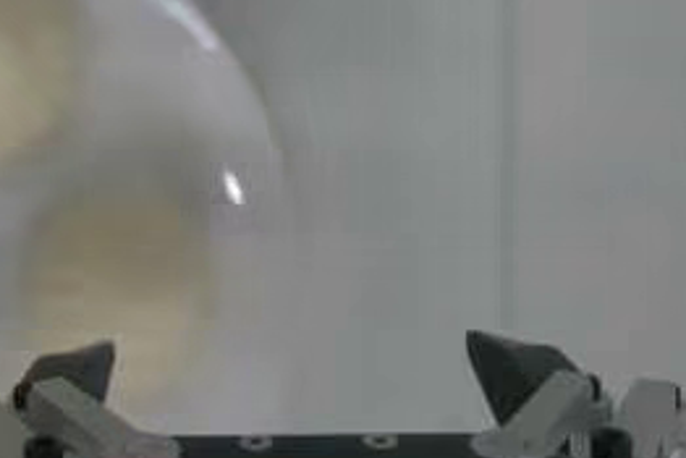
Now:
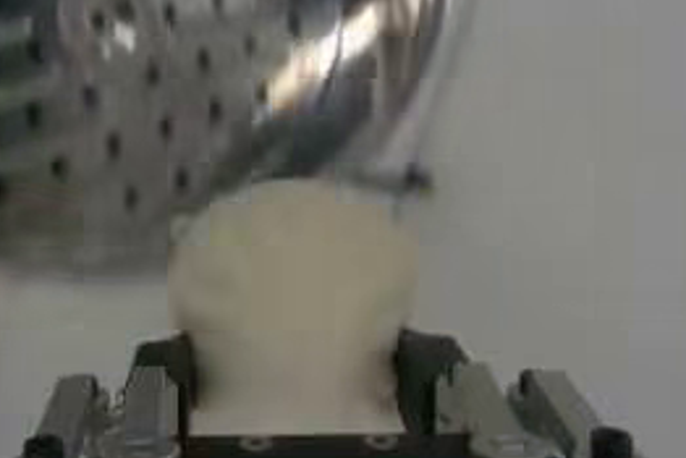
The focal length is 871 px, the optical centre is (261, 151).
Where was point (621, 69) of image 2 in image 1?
out of view
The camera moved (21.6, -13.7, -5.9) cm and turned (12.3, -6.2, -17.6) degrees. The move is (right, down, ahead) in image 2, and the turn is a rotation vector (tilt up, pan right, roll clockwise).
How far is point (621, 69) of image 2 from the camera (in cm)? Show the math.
Same point in image 1: out of view, so can't triangulate
Estimated depth ~ 65.4 cm
